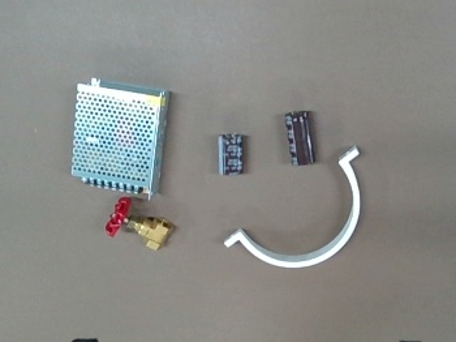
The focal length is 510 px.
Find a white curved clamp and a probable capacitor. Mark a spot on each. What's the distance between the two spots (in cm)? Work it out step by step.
White curved clamp: pixel (271, 257), depth ~ 62.8 cm
Probable capacitor: pixel (297, 120), depth ~ 58.9 cm
Gap across the image ~ 16.8 cm
Depth gap = 62.8 - 58.9 = 3.9 cm
Total distance = sqrt(gap across the image**2 + depth gap**2) = sqrt(16.8**2 + 3.9**2) = 17.2 cm
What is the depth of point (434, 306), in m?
0.649
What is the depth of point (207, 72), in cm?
60.5
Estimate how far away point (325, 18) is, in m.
0.585
